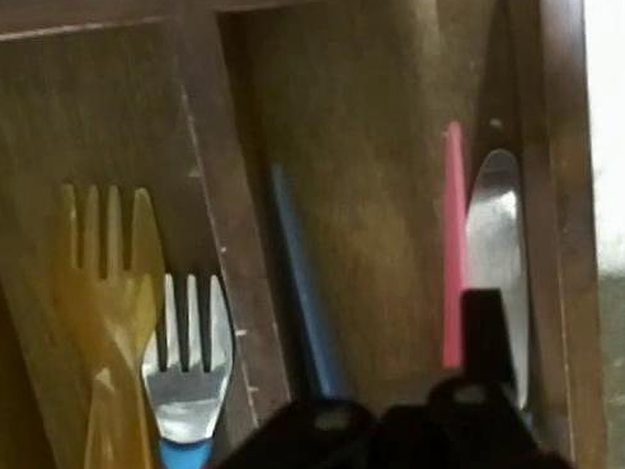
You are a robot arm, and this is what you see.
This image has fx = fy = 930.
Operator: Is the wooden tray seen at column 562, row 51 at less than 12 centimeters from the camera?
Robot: no
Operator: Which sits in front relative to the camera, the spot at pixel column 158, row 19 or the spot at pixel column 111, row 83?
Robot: the spot at pixel column 158, row 19
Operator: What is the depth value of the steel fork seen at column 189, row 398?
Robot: 25.2 centimeters
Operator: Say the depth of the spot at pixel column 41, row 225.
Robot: 24.0 centimeters
